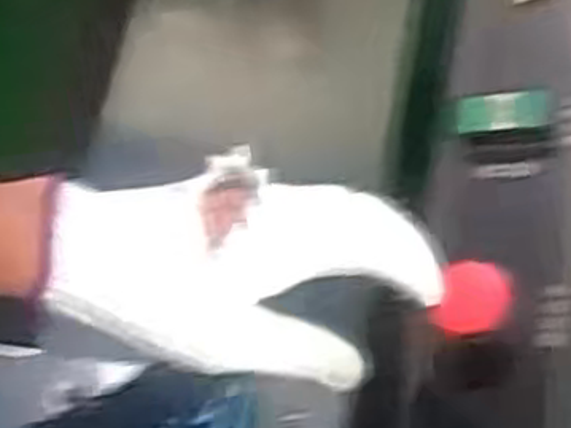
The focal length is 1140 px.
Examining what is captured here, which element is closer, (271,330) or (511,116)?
(271,330)

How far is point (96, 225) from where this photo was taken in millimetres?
485

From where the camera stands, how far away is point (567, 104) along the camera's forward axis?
2.039 feet

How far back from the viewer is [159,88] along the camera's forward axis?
1113mm

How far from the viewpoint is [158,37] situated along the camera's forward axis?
43.93 inches

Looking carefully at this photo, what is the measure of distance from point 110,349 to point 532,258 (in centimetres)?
38.3

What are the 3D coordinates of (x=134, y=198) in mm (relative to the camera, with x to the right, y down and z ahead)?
(-65, -7, 497)

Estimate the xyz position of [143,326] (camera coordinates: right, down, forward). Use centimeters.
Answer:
(-5.9, 4.7, 48.0)

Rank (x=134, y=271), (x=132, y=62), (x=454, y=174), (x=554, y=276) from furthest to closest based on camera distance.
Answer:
(x=132, y=62), (x=454, y=174), (x=554, y=276), (x=134, y=271)

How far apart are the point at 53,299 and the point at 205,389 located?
32.0 cm

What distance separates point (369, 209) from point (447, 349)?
116 millimetres

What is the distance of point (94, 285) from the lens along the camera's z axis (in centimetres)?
47.7

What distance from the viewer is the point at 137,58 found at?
111.4 cm

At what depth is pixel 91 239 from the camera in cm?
48.2

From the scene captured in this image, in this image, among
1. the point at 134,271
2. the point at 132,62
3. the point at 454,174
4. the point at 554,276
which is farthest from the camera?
the point at 132,62

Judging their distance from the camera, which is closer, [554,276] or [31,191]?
[31,191]

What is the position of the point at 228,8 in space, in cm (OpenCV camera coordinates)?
(-5.5, -19.8, 112.7)

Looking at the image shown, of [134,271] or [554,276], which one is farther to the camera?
[554,276]

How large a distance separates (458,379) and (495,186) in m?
0.114

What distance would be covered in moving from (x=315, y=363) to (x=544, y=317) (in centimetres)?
14.0

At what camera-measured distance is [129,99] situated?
110.7cm

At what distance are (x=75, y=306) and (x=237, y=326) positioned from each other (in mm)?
68

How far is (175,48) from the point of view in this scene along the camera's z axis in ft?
3.677
